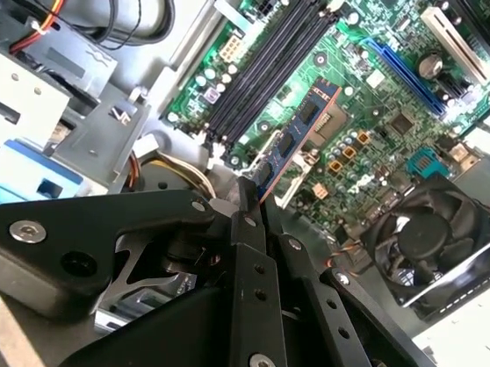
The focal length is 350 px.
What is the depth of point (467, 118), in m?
0.336
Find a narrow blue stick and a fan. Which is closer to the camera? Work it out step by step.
Narrow blue stick: at (299, 132), depth: about 14.4 cm
Fan: at (431, 238), depth: about 27.8 cm
Depths: 14.4 < 27.8
Closer: narrow blue stick
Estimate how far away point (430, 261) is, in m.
0.269
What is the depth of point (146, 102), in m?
0.311
